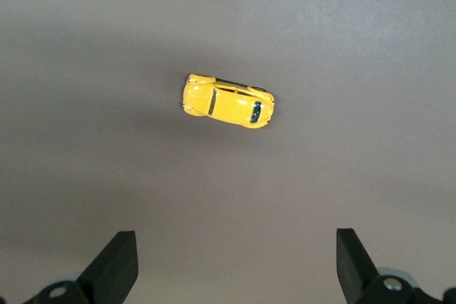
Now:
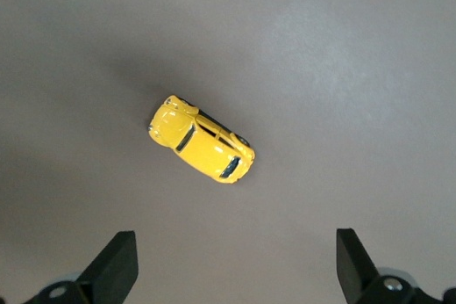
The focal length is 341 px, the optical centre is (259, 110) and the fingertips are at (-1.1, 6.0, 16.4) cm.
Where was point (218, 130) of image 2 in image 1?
[235, 87]
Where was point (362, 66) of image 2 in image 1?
out of view
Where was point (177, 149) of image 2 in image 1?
[209, 113]
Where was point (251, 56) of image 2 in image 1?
[239, 19]
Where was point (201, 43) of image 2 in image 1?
[196, 25]
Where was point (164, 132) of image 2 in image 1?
[195, 104]
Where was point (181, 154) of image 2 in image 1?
[213, 115]
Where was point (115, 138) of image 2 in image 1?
[161, 125]
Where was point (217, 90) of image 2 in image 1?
[222, 56]
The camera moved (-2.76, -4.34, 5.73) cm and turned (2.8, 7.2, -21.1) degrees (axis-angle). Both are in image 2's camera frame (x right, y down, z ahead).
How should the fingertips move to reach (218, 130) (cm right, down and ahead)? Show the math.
In image 1: (235, 87)
Lens distortion: small
Without the rotation = (235, 87) rotated by (-2.8, -7.2, 21.1) degrees = (199, 88)
Disparity in y = 88 - 130 = -42 px
Pixels from centre = 88 - 110 = -22 px
Depth = (focal length * move down - pixels from centre * move ahead) / disparity = (341 * (-4.34) - (-22) * 5.73) / (-42) = (-1479.94 - (-126.06)) / (-42) = -1353.88 / (-42) = 32.2 cm
Right of the camera = (x - centre x) * depth / focal length = (218 - 259) * 32.2 / 341 = -3.9 cm
Down from the camera = (y - centre y) * depth / focal length = (130 - 110) * 32.2 / 341 = 1.9 cm
From the fingertips = (right, down, depth) - fingertips = (-3.9, 1.9, 32.2) - (-1.1, 6.0, 16.4) = (-2.8, -4.1, 15.8) cm
Would closing now pinch that exact spot? no
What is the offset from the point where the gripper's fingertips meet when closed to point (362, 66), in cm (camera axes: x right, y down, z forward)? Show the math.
In image 1: out of view, so can't triangulate
Estimated depth: about 33.6 cm
Right of the camera = (x - centre x) * depth / focal length = (362 - 259) * 33.6 / 341 = 10.1 cm
Down from the camera = (y - centre y) * depth / focal length = (66 - 110) * 33.6 / 341 = -4.3 cm
From the fingertips = (right, down, depth) - fingertips = (10.1, -4.3, 33.6) - (-1.1, 6.0, 16.4) = (11.2, -10.3, 17.2) cm
Would closing now pinch that exact spot? no
